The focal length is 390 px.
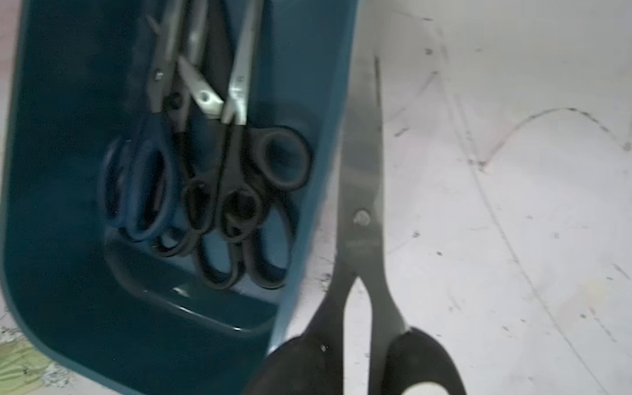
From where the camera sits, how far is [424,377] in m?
0.086

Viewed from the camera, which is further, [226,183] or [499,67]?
[226,183]

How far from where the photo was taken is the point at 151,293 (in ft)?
0.904

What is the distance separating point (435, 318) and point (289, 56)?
0.553ft

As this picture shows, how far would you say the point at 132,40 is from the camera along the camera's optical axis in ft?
0.864

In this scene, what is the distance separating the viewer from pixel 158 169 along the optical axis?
0.257 meters

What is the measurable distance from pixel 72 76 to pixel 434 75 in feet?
0.683

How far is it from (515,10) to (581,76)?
47 mm

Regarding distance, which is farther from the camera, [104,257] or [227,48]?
[104,257]

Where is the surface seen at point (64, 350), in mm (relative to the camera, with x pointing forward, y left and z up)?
(221, 135, -78)

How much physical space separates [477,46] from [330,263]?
14.2 cm

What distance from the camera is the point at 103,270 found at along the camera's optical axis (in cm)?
27.6

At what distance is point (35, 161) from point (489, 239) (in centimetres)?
26.0

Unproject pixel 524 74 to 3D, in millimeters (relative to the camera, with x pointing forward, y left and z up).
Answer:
(201, -111, 61)

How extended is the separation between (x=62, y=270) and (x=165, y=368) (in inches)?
3.60

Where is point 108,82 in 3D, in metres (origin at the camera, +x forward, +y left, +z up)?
(0.261, 0.129, 0.067)

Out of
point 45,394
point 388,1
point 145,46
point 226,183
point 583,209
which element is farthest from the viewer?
point 45,394

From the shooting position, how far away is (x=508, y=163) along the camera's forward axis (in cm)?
20.6

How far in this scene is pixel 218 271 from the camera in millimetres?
263

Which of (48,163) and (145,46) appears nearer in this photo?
(48,163)

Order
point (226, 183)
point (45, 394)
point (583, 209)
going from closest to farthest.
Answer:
point (583, 209)
point (226, 183)
point (45, 394)

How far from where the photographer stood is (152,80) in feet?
0.833

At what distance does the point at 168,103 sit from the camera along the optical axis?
257 millimetres
